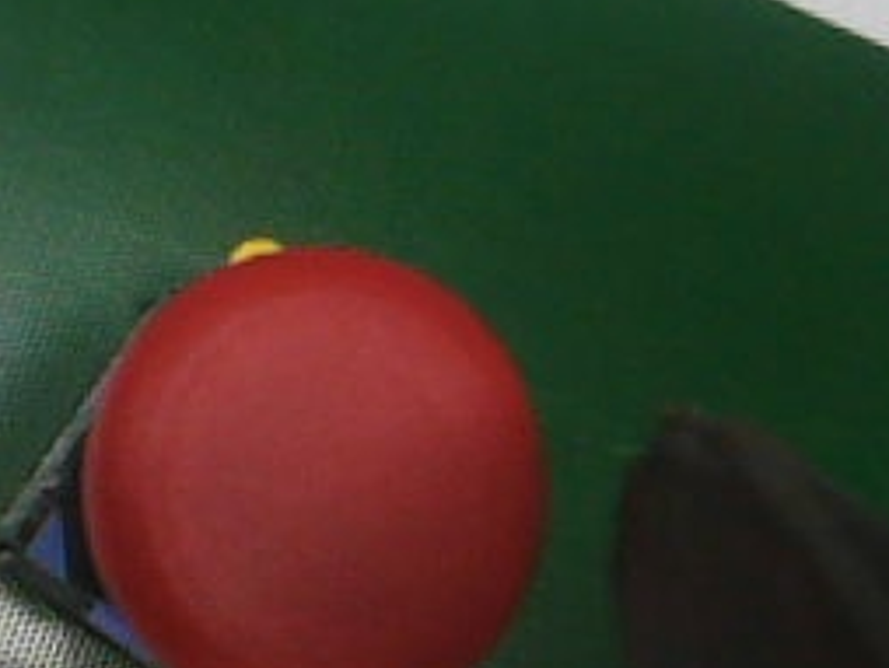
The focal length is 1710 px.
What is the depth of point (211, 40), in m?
0.219
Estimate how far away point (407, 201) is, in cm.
22.1
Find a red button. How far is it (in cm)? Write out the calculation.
Pixel: (313, 456)
Opposite edges: (91, 540), (538, 437)
Size in the image = sqrt((538 - 91)**2 + (540 - 437)**2) = 459 px
True size ~ 3.5 cm
Depth = focal length * true size / size in the image = 1710 * 3.5 / 459 = 13.0 cm
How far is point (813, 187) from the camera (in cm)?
23.2
